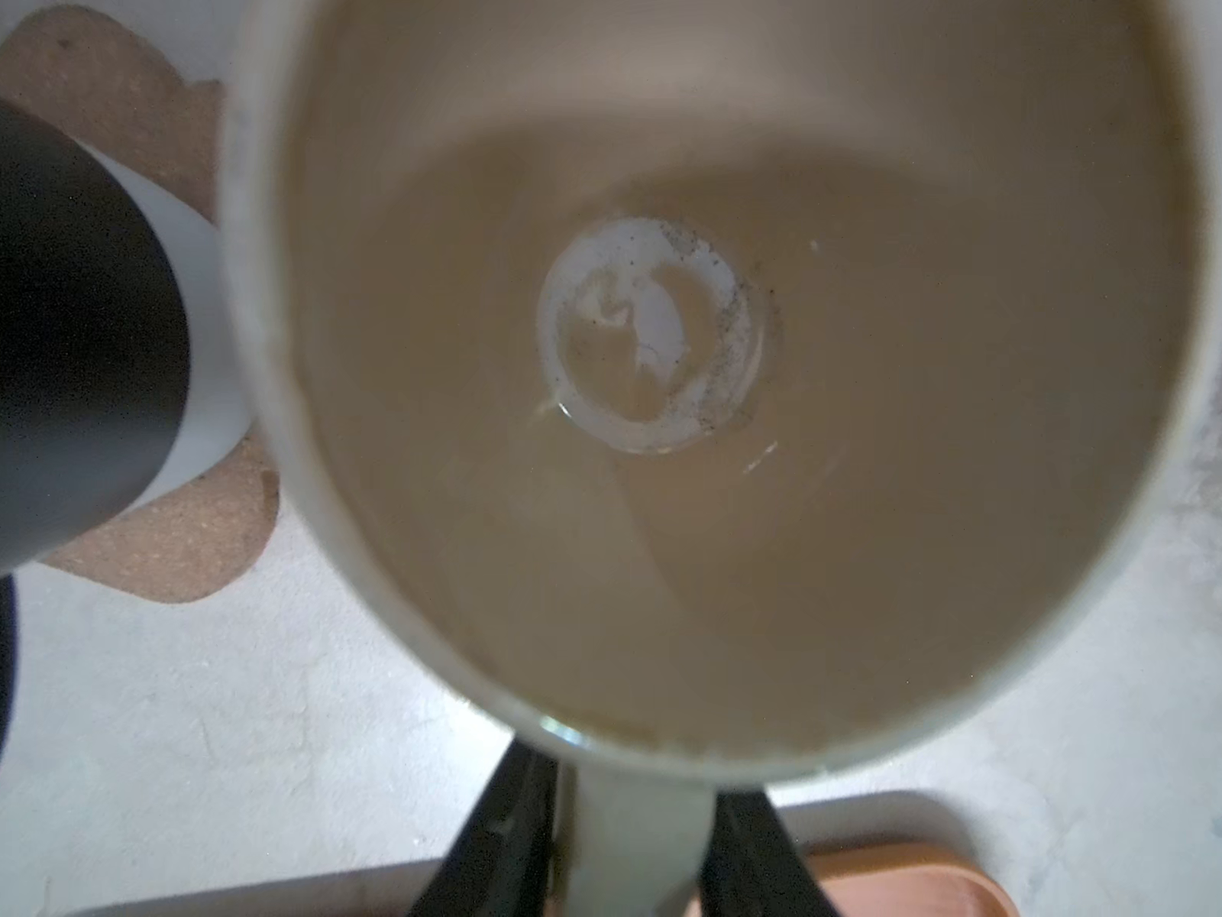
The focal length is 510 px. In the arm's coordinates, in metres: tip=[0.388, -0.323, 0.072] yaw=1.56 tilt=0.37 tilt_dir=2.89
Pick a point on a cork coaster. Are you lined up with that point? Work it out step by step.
Cork coaster: at (159, 539)
Where the gripper would land: (621, 739)
Error right in the picture ≈ -0.112 m
Error up in the picture ≈ 0.024 m
Picture right, in the arm's axes = (cos(yaw), sin(yaw)) = (cos(1.56), sin(1.56)) = (0.011, 1.000)
Picture up, in the arm's axes = (-sin(yaw), cos(yaw)) = (-1.000, 0.011)
Move = error right × picture right + error up × picture up = -0.112 × (0.011, 1.000) + 0.024 × (-1.000, 0.011) = (-0.025, -0.112) m
New position = tip + move = (0.388, -0.323) + (-0.025, -0.112) = (0.363, -0.435) m
Distance to move = √((-0.025)² + (-0.112)²) = 0.115 m
Lined up (within 0.02 m)? 0.115 ≥ 0.02, so no
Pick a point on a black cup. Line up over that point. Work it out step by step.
Black cup: at (25, 318)
Where the gripper would land: (621, 739)
Error right in the picture ≈ -0.077 m
Error up in the picture ≈ 0.068 m
Picture right, in the arm's axes = (cos(yaw), sin(yaw)) = (cos(1.56), sin(1.56)) = (0.011, 1.000)
Picture up, in the arm's axes = (-sin(yaw), cos(yaw)) = (-1.000, 0.011)
Move = error right × picture right + error up × picture up = -0.077 × (0.011, 1.000) + 0.068 × (-1.000, 0.011) = (-0.069, -0.076) m
New position = tip + move = (0.388, -0.323) + (-0.069, -0.076) = (0.319, -0.399) m
Distance to move = √((-0.069)² + (-0.076)²) = 0.103 m
Lined up before moving (within 0.02 m)? 0.103 ≥ 0.02, so no
